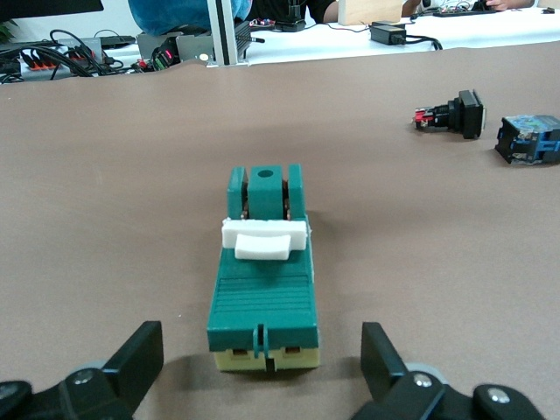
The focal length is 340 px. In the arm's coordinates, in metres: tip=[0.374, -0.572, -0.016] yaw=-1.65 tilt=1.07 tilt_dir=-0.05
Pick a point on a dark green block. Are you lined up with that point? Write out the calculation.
Dark green block: pixel (262, 279)
Where the gripper would land if it went straight down: (261, 342)
Error right in the image ~ 0.004 m
Error up in the image ~ 0.004 m
Image right, in the arm's axes = (cos(yaw), sin(yaw)) = (cos(-1.65), sin(-1.65)) = (-0.079, -0.997)
Image up, in the arm's axes = (-sin(yaw), cos(yaw)) = (0.997, -0.079)
Move = error right * image right + error up * image up = 0.004 * (-0.079, -0.997) + 0.004 * (0.997, -0.079) = (0.004, -0.004) m
Goal = tip + move = (0.374, -0.572) + (0.004, -0.004) = (0.378, -0.576) m
Distance to move = sqrt(0.004**2 + (-0.004)**2) = 0.006 m
Lined up (within 0.02 m)? 0.006 < 0.02, so yes
